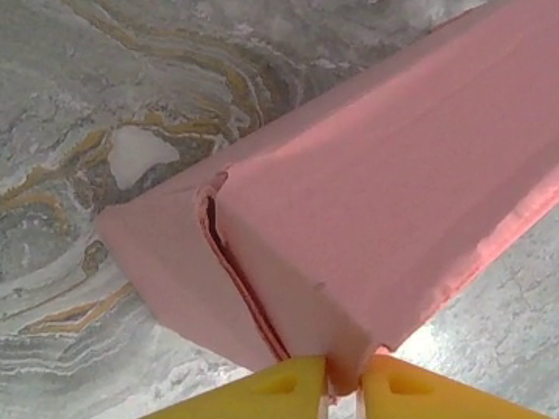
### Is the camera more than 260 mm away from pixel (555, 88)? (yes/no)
No.

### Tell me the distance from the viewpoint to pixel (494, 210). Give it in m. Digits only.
0.094

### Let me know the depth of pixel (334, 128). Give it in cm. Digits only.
11.1

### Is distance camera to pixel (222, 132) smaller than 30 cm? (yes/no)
Yes.

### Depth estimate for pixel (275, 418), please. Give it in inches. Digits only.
2.9

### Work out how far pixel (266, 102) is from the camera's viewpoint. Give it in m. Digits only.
0.215

